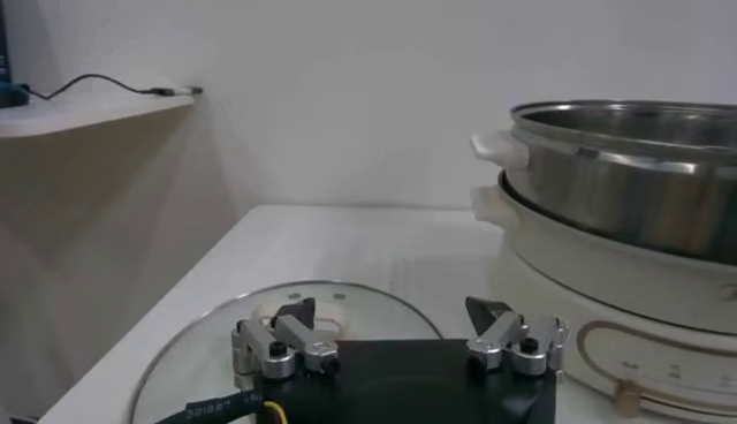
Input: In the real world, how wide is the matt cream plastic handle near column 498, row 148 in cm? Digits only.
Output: 4.6
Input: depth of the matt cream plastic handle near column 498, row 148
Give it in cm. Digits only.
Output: 33.9
